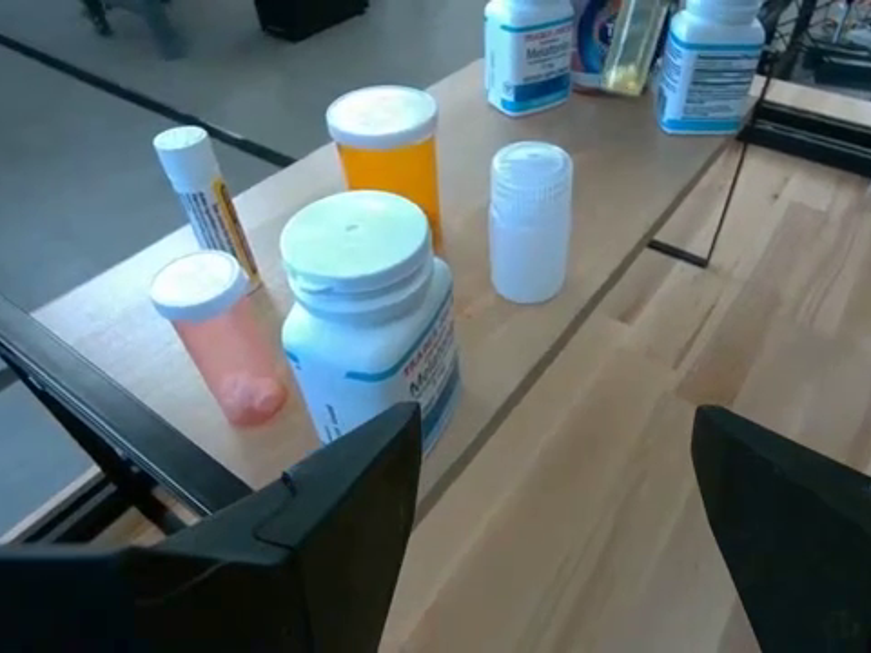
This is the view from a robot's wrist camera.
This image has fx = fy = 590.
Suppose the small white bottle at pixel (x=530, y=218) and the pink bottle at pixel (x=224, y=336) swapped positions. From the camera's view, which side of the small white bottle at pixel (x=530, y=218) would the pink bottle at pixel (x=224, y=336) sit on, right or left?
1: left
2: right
2
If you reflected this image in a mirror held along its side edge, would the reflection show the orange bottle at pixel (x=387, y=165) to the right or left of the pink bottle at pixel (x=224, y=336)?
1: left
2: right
1
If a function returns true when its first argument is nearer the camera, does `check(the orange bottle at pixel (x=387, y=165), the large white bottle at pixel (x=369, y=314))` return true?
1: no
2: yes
1
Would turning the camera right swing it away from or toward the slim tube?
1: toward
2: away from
2
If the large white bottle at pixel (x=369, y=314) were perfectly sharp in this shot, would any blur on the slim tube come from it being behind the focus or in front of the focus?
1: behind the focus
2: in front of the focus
1
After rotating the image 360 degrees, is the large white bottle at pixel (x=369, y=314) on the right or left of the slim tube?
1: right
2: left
1
